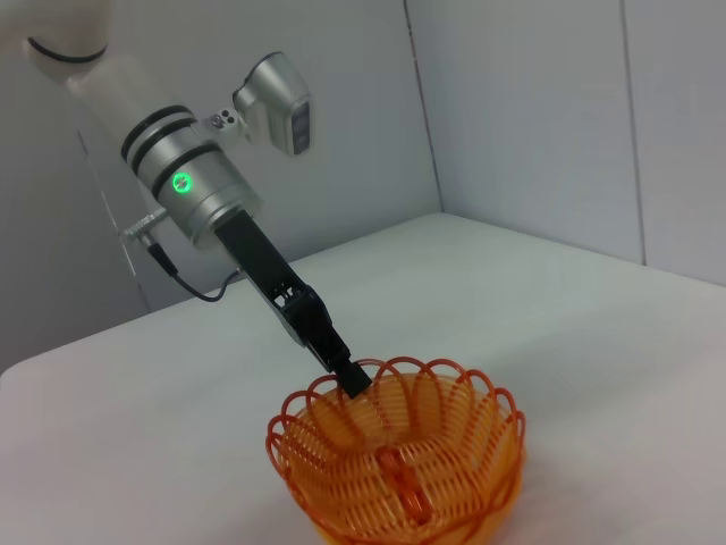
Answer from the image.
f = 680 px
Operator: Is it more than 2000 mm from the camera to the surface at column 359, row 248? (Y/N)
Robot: N
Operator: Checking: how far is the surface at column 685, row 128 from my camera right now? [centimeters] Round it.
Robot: 55 cm
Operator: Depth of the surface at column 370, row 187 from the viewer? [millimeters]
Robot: 945 mm
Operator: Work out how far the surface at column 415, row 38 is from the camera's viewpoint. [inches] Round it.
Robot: 35 in
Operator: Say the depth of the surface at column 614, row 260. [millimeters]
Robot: 668 mm
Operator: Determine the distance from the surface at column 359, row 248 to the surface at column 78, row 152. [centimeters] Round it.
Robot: 47 cm
